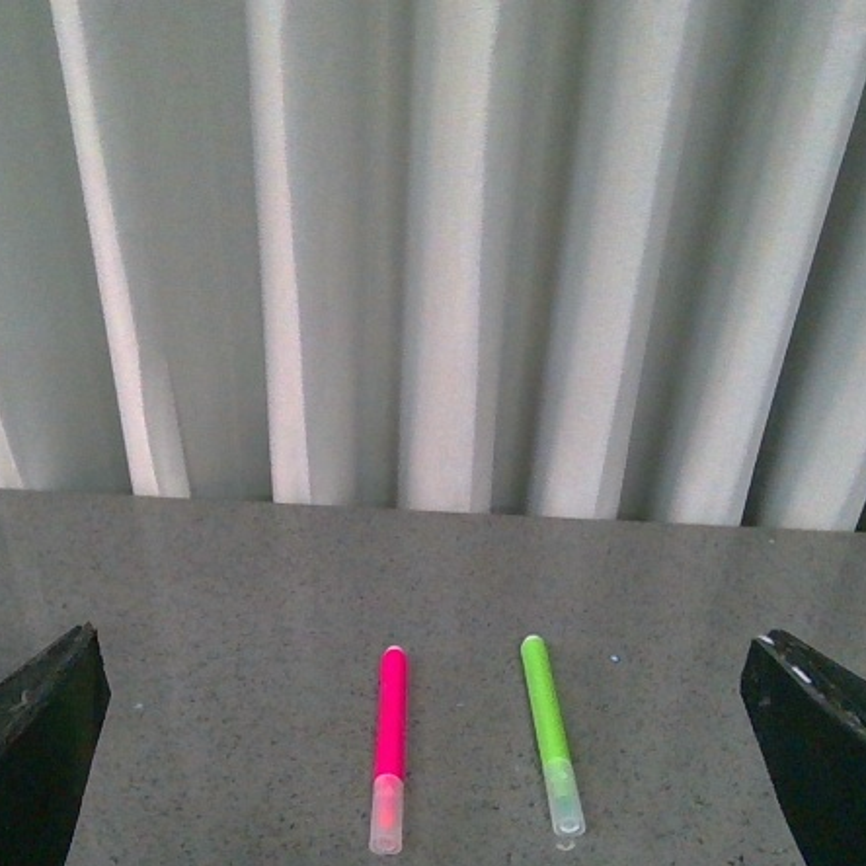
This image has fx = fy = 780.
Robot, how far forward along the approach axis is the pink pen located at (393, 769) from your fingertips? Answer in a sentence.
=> To be level with the pink pen located at (393, 769), the gripper must still advance 19.9 cm.
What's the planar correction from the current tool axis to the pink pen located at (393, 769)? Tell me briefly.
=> Move the gripper 1.5 cm right and 26.6 cm down.
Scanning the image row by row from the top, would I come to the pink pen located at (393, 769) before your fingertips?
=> No.
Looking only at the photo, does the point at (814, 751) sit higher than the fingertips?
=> No.
